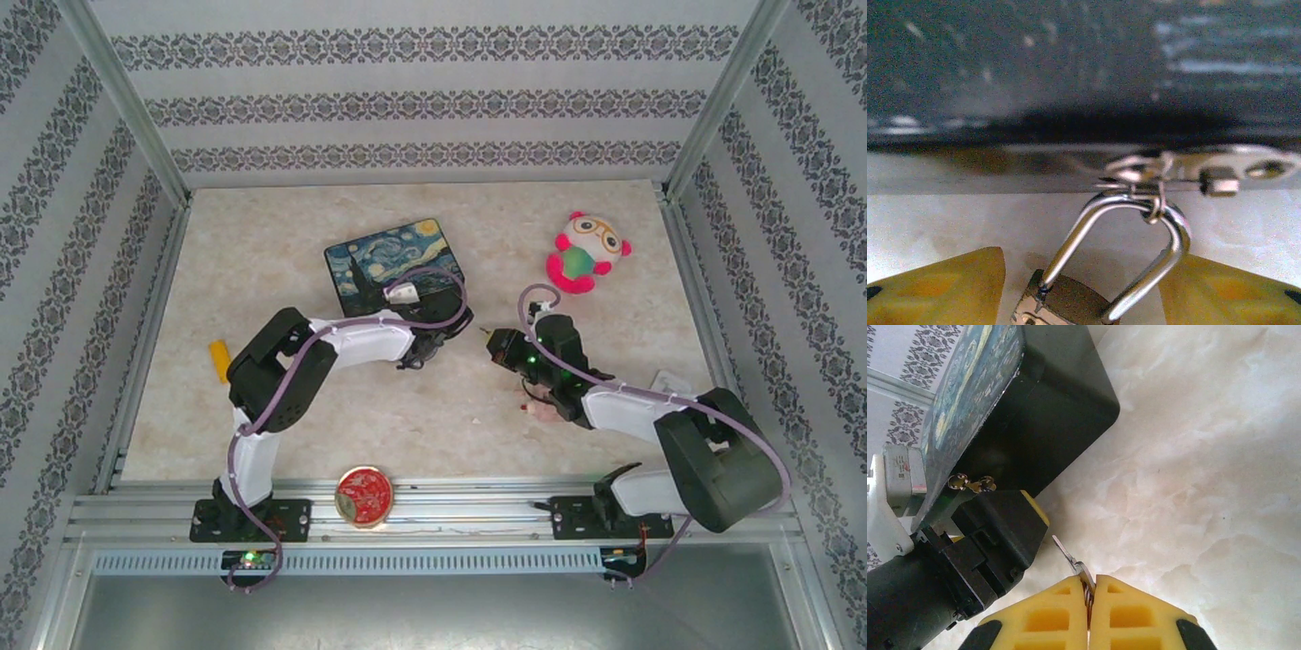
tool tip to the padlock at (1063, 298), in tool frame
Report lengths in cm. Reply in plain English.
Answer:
The fingertips will meet the padlock at (1063, 298) after a gripper-frame move of 0.6cm left, 0.4cm down and 1.2cm back.
